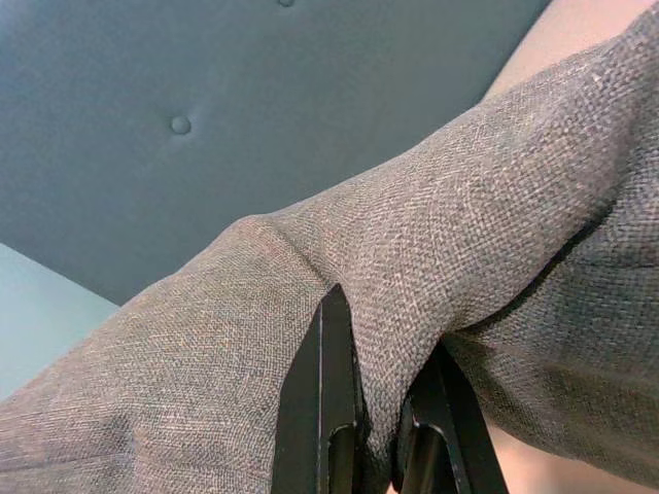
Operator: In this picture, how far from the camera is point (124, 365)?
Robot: 0.115 m
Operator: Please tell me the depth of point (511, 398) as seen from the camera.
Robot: 0.100 m
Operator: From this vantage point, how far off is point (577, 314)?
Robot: 0.073 m
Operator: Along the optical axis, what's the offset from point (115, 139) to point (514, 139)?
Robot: -0.418 m
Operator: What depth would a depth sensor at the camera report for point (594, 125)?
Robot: 0.061 m
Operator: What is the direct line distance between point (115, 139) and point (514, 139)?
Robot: 0.515 m
